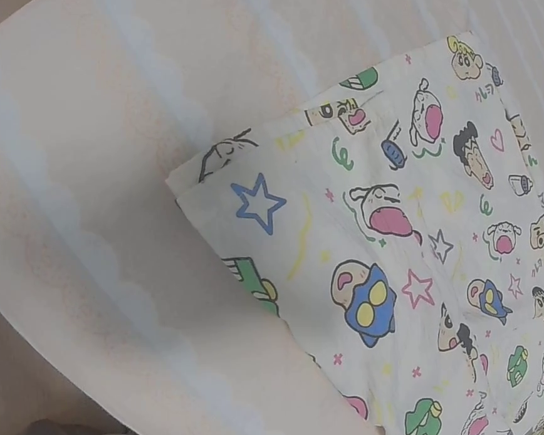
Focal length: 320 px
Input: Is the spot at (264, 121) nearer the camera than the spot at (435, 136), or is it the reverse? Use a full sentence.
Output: Checking the spot at (264, 121) against the spot at (435, 136), the one with less depth is the spot at (264, 121).
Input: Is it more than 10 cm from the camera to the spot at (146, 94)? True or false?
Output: True.
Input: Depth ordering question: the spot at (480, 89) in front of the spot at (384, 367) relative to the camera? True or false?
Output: False.
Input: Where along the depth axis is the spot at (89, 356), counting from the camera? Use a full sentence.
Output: The spot at (89, 356) has a depth from the camera of 14.3 cm.
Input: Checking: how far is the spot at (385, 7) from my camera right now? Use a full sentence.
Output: In camera coordinates, the spot at (385, 7) has a depth of 23.1 cm.
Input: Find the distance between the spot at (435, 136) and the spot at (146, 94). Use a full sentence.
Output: The spot at (435, 136) and the spot at (146, 94) are 19.8 cm apart.
